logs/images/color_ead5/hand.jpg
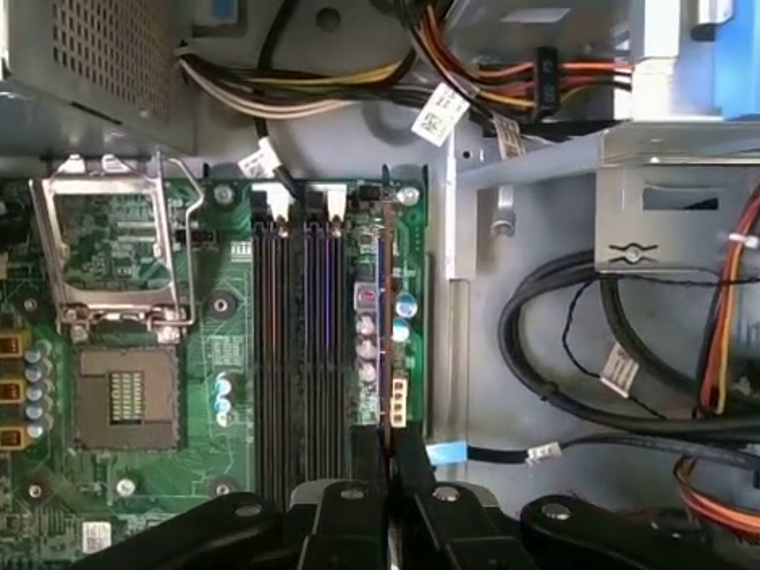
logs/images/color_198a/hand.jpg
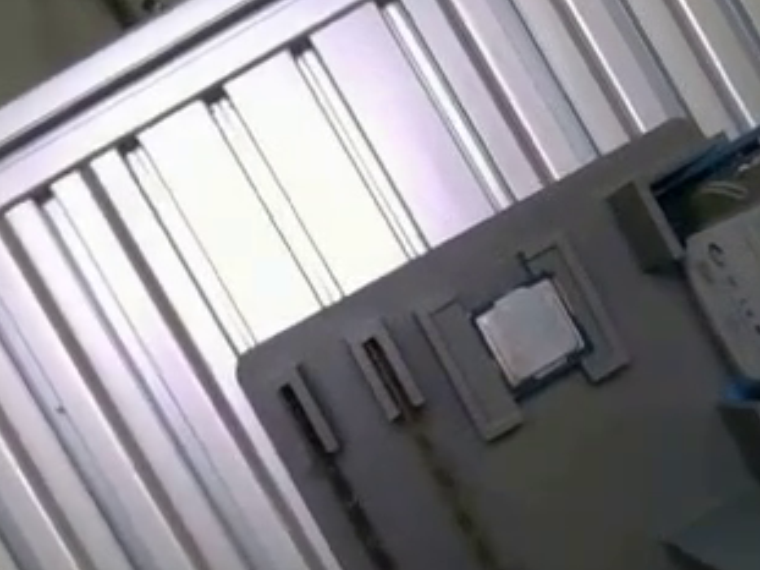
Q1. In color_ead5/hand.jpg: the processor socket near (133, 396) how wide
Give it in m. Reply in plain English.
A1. Looks like 0.040 m.

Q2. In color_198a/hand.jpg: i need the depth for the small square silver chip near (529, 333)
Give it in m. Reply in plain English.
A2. The small square silver chip near (529, 333) sits about 0.367 m away.

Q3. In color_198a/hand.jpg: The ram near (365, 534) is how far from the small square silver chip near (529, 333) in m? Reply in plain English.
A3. ~0.100 m

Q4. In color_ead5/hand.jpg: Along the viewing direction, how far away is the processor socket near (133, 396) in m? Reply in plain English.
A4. About 0.253 m.

